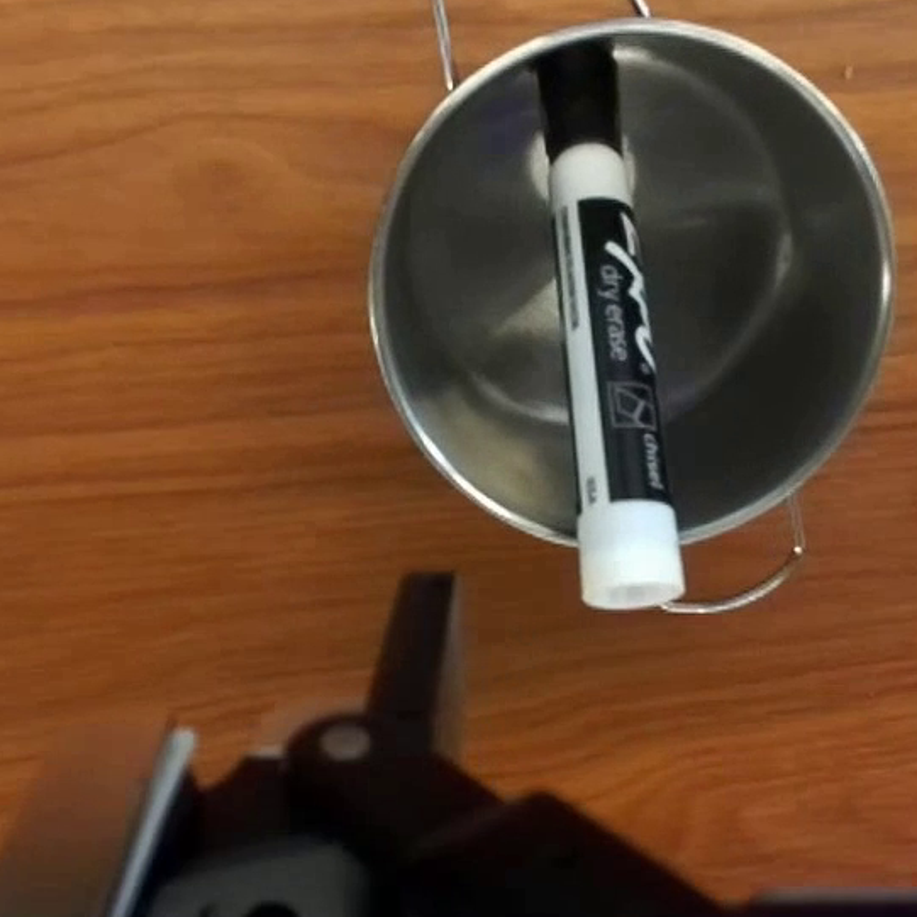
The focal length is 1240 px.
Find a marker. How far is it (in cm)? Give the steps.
Position in the image: (628, 519)
Opposite edges: (563, 329), (648, 322)
Span in pixels = √((648 − 563)² + (329 − 322)²) = 85 px
True span ≈ 1.4 cm
Depth = focal length × true span ÷ span in pixels = 1240 × 1.4 ÷ 85 = 20.4 cm
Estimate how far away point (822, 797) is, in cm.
34.6
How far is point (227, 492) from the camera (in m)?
0.30
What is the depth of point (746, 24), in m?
0.28
